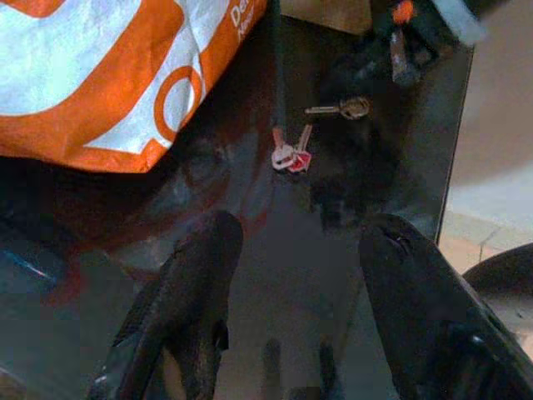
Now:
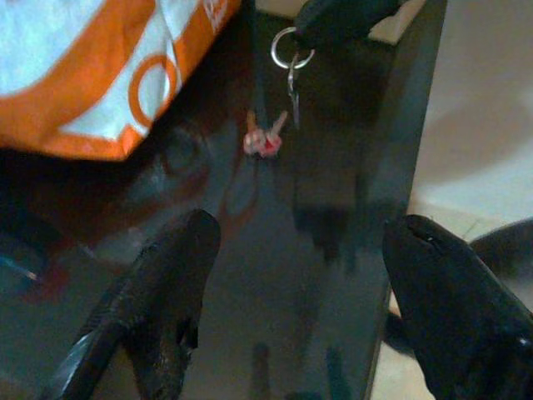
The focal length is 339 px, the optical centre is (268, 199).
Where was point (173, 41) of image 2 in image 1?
[200, 53]
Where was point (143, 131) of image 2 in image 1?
[167, 144]
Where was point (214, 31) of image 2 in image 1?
[239, 39]
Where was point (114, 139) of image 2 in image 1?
[138, 153]
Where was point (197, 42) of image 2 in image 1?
[222, 52]
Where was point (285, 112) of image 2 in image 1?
[309, 126]
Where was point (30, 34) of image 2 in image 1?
[60, 55]
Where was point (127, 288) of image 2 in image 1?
on the gripper
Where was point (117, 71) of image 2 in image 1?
[144, 87]
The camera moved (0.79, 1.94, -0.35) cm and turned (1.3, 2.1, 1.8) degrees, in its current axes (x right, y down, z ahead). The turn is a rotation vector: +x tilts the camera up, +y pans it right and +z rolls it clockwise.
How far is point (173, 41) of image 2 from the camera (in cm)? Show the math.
Match in image 1: (200, 53)
Lens distortion: small
Without the rotation = (200, 53) rotated by (-1.3, -2.1, -1.8) degrees = (183, 63)
Parallax in y = 63 - 41 = 22 px
Pixels from centre = 63 - 199 = -136 px
Depth = (focal length * move down - pixels from centre * move ahead) / parallax = (339 * 1.94 - (-136) * (-0.35)) / 22 = (657.66 - 47.6) / 22 = 610.06 / 22 = 27.7 cm
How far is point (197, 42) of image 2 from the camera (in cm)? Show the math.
Match in image 1: (222, 52)
Lens distortion: small
Without the rotation = (222, 52) rotated by (-1.3, -2.1, -1.8) degrees = (205, 62)
Parallax in y = 62 - 42 = 20 px
Pixels from centre = 62 - 199 = -137 px
Depth = (focal length * move down - pixels from centre * move ahead) / parallax = (339 * 1.94 - (-137) * (-0.35)) / 20 = (657.66 - 47.95) / 20 = 609.71 / 20 = 30.5 cm
